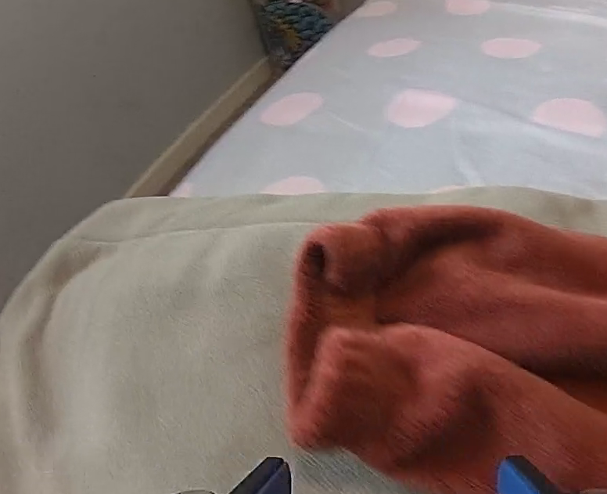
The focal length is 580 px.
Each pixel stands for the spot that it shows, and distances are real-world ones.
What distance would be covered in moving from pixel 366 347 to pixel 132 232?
10.71 inches

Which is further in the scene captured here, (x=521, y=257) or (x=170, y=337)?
(x=170, y=337)

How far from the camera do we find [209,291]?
33.2cm

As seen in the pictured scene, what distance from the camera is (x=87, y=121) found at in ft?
4.455

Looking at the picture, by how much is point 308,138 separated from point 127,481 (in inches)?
16.27

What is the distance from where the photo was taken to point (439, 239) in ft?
0.870

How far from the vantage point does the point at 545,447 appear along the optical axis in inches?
7.39

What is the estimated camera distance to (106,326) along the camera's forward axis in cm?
35.4

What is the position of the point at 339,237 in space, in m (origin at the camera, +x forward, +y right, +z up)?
(0.269, 0.017, 0.004)

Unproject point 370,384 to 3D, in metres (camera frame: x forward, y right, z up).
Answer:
(0.213, 0.025, -0.051)

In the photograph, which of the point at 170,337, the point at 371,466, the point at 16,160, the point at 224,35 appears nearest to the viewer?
the point at 371,466

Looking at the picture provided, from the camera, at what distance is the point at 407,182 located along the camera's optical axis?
1.613 ft

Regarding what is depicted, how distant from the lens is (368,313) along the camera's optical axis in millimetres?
263

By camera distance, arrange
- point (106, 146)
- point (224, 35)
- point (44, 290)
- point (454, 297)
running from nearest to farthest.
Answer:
point (454, 297)
point (44, 290)
point (106, 146)
point (224, 35)

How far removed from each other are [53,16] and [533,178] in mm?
1197

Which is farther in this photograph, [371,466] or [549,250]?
[549,250]

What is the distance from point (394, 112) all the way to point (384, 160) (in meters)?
0.091

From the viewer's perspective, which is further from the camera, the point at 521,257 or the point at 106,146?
the point at 106,146

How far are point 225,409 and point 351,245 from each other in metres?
0.099

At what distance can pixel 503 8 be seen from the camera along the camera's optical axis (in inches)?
29.75

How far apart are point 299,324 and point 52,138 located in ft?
3.961

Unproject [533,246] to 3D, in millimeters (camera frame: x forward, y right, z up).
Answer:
(251, 103, 2)

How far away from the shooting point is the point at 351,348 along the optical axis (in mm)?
224
